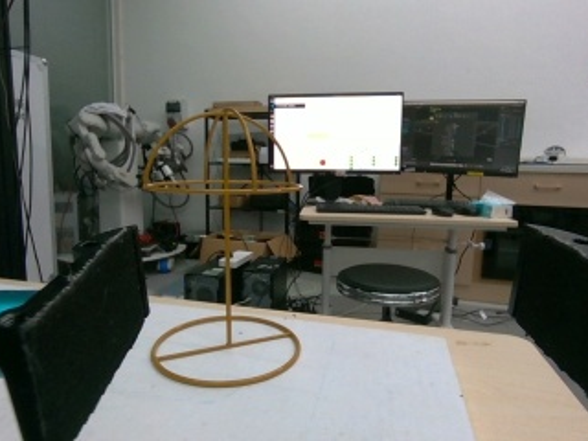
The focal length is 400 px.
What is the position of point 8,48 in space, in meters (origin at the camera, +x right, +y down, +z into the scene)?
(-0.915, -0.551, 1.245)

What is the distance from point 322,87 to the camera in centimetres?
310.6

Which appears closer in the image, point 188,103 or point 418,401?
point 418,401

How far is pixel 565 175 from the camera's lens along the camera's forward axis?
2.227 meters

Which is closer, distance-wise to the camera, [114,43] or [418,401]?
[418,401]

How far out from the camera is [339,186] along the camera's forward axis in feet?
6.338

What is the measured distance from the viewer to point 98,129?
2.722 m

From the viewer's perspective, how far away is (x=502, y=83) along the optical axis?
2.746m

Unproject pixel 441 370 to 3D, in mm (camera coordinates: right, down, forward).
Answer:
(145, 147, 394)

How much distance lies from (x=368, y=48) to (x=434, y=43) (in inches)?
18.18

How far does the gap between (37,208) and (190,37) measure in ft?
6.738

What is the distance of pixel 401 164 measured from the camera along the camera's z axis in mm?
1790

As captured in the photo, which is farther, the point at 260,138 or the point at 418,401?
the point at 260,138

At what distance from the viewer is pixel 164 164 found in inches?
120.57

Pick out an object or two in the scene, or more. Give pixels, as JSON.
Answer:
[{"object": "stand", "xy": [228, 248]}]

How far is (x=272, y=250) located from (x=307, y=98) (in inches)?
47.85

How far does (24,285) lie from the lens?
0.626m

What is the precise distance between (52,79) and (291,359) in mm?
3055
